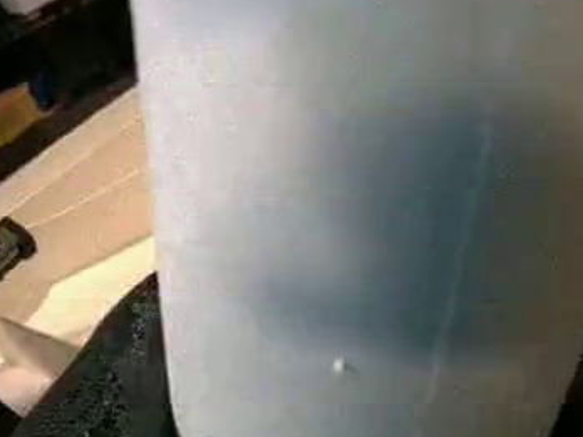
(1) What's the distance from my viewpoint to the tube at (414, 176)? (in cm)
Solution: 4.5 centimeters, roughly.
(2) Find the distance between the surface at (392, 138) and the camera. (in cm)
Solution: That's 4.4 centimeters.
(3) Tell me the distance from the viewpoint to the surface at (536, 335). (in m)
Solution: That's 0.054 meters.
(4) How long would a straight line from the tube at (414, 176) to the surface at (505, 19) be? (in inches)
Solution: ~0.4 inches
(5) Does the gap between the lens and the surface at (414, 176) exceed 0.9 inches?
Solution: Yes.
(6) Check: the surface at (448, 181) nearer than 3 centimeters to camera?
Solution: No.
